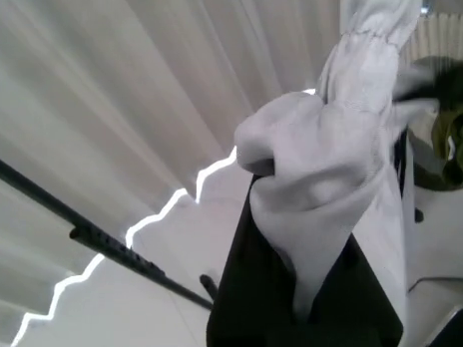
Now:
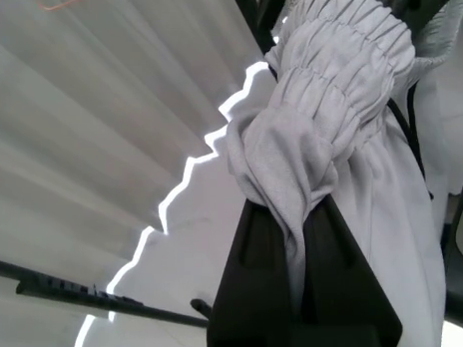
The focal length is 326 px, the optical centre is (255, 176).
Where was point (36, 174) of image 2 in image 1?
[104, 111]
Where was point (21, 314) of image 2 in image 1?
[50, 228]
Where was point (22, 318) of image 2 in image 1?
[50, 232]
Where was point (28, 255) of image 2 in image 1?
[72, 180]
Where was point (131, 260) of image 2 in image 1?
[157, 214]
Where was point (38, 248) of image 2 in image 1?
[83, 176]
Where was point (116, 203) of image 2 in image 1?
[163, 159]
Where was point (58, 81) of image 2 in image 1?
[153, 30]
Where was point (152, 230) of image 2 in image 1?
[185, 193]
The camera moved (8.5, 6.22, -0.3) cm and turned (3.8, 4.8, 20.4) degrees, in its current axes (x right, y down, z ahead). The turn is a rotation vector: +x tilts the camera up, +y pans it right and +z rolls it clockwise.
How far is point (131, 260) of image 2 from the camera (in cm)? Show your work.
In image 1: (157, 214)
Lens distortion: small
Without the rotation = (157, 214) rotated by (-3.8, -4.8, -20.4) degrees = (150, 275)
Parallax in x = 150 - 131 = 19 px
Pixels from centre = 150 - 255 = -105 px
Depth = (focal length · move right - pixels from centre · move ahead) / parallax = (326 · 8.5 - (-105) · (-0.3)) / 19 = (2771 - 31.5) / 19 = 2739.5 / 19 = 144.2 cm
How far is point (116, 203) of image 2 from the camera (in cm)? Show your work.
In image 1: (163, 159)
Lens distortion: small
Without the rotation = (163, 159) rotated by (-3.8, -4.8, -20.4) degrees = (137, 219)
Parallax in x = 137 - 116 = 21 px
Pixels from centre = 137 - 255 = -118 px
Depth = (focal length · move right - pixels from centre · move ahead) / parallax = (326 · 8.5 - (-118) · (-0.3)) / 21 = (2771 - 35.4) / 21 = 2735.6 / 21 = 130.3 cm
